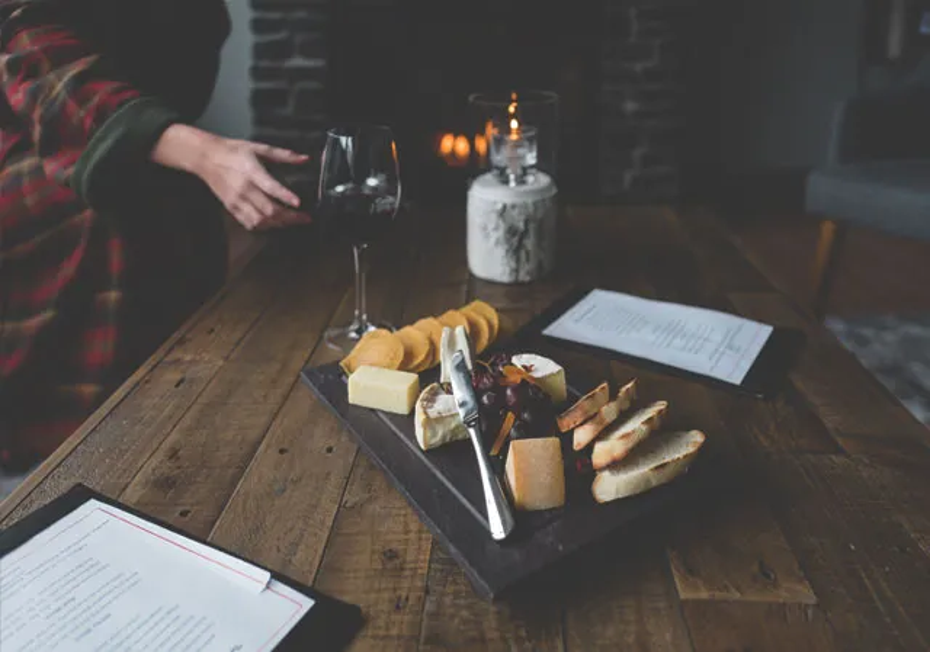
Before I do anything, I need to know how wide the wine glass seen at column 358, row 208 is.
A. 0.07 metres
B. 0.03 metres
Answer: A. 0.07 metres
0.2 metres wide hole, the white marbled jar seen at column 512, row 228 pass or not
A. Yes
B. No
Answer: A. Yes
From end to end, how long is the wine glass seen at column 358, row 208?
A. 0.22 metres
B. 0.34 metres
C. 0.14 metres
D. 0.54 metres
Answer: A. 0.22 metres
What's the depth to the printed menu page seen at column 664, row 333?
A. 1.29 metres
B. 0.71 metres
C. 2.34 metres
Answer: A. 1.29 metres
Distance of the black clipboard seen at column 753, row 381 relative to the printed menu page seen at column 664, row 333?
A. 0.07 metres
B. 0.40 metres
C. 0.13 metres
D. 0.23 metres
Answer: C. 0.13 metres
